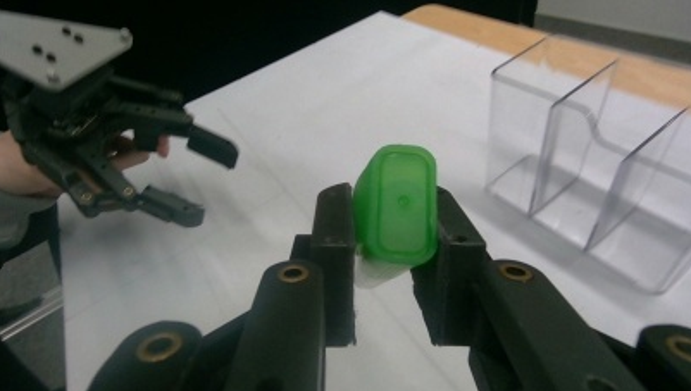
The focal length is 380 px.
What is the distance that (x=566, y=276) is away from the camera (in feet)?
0.761

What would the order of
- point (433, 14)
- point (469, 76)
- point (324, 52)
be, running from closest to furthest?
point (469, 76)
point (324, 52)
point (433, 14)

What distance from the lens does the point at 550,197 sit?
0.249m

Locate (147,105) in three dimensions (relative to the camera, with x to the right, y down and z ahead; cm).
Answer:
(-14.3, -6.5, 27.0)

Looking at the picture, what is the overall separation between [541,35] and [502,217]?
355 mm

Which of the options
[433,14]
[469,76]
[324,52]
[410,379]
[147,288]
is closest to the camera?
[410,379]

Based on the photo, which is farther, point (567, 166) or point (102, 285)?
point (102, 285)

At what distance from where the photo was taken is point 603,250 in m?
0.238

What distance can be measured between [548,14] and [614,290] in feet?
7.639

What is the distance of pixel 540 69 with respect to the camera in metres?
0.244

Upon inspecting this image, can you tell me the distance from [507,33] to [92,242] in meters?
0.560

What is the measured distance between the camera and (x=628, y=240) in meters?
0.224

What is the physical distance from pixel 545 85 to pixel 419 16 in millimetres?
421

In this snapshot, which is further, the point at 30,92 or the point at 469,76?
the point at 469,76

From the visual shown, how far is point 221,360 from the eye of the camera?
6.2 cm

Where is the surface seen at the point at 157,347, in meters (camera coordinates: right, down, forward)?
(-0.029, 0.024, 0.058)

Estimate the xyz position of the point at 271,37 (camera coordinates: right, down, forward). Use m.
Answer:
(-0.177, -0.380, 0.894)

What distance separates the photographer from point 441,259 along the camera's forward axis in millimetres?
78

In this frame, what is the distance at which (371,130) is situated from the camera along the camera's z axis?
1.237ft

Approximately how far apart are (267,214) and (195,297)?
87mm

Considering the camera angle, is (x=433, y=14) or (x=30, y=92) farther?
(x=433, y=14)

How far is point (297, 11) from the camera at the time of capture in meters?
0.899
